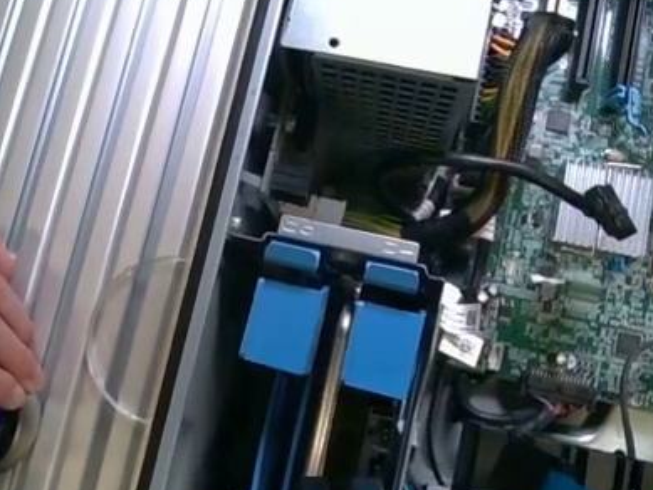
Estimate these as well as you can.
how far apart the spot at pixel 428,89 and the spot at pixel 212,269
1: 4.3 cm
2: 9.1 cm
2
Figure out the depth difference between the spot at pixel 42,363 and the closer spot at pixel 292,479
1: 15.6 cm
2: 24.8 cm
1
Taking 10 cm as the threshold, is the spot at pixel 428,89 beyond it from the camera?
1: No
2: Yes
2
